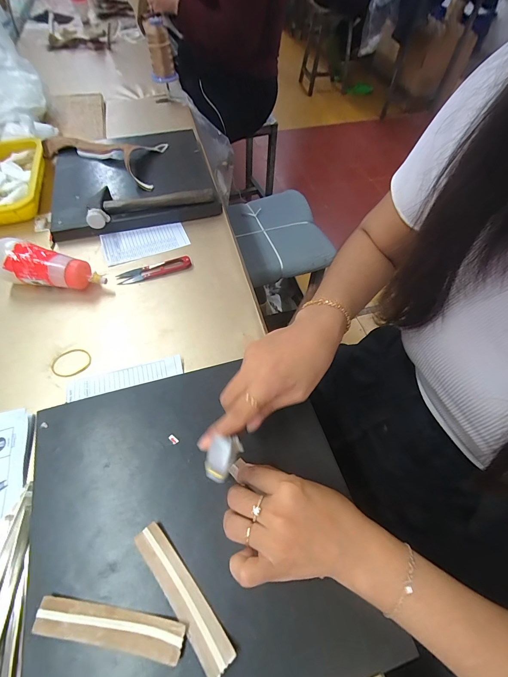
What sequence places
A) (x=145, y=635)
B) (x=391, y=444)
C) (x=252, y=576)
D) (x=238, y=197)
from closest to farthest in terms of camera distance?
(x=252, y=576), (x=145, y=635), (x=391, y=444), (x=238, y=197)

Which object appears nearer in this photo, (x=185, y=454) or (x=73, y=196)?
(x=185, y=454)

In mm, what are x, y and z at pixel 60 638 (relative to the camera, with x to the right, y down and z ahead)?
(-156, 241, 243)

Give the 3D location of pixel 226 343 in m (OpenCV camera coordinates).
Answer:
(-0.038, 0.006, 0.423)

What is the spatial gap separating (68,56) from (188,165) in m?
0.853

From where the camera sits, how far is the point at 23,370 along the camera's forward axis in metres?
0.396

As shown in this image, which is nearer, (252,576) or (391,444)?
(252,576)

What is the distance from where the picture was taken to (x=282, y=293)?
1.166m

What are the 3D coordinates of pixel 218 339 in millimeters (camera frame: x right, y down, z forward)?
(-50, 1, 426)

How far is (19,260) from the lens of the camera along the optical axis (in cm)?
42.4

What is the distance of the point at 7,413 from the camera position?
0.362 m

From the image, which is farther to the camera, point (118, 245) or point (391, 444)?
point (118, 245)

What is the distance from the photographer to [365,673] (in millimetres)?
238

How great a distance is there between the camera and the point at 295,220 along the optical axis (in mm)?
898

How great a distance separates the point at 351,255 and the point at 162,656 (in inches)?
16.58

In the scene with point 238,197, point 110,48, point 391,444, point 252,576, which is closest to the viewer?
point 252,576

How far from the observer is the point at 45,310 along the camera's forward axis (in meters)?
0.448

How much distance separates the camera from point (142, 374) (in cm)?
39.3

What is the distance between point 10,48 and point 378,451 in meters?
1.049

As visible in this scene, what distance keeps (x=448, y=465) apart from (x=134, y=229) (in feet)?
1.919

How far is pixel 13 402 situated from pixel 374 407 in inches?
18.27

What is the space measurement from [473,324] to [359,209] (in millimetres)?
1769

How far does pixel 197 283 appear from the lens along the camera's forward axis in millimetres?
487
